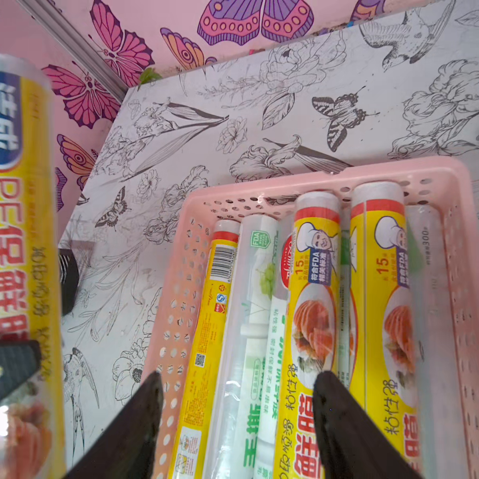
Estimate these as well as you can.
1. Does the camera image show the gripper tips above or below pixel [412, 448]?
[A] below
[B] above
[B]
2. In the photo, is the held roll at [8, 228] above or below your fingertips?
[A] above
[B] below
[A]
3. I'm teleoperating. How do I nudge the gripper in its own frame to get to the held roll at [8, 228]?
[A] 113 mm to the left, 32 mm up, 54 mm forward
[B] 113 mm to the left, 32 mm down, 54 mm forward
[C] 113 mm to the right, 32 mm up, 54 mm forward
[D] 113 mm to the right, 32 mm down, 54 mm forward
[A]
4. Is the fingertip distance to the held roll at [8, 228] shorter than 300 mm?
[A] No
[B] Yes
[B]
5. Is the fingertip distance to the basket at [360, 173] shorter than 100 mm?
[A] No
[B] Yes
[A]
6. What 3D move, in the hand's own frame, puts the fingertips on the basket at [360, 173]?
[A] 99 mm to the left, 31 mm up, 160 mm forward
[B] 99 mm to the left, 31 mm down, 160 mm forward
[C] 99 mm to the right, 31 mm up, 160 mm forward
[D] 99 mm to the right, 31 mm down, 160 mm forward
[C]
